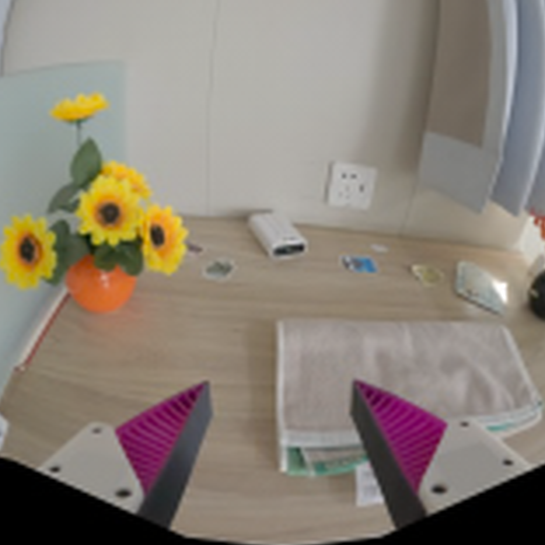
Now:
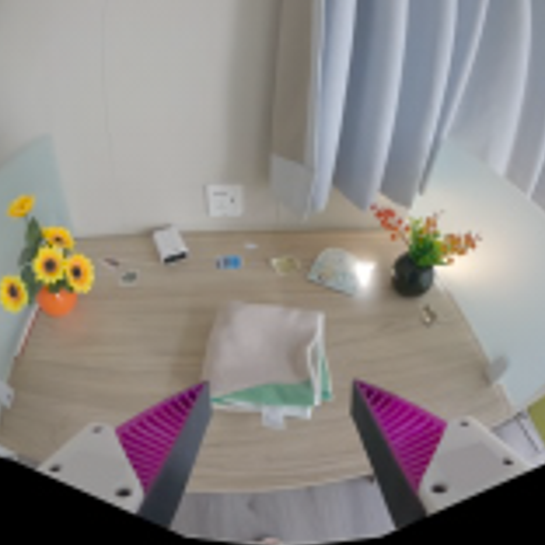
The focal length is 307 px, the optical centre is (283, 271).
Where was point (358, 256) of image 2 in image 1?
[492, 274]
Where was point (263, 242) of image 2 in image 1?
[393, 246]
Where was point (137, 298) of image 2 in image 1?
[238, 299]
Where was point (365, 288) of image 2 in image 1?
[508, 307]
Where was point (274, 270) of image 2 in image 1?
[417, 279]
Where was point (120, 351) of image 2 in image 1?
[217, 381]
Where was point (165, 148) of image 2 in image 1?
[289, 103]
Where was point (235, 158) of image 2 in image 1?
[375, 134]
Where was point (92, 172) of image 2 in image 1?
[176, 121]
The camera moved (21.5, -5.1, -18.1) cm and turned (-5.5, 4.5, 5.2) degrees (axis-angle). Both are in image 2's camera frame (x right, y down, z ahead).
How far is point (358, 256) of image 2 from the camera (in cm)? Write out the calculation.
In image 1: (492, 274)
Lens distortion: too large to triangulate
Estimated depth ≈ 77.0 cm
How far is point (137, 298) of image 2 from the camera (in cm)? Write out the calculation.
In image 1: (238, 299)
Lens distortion: too large to triangulate
Estimated depth ≈ 59.6 cm
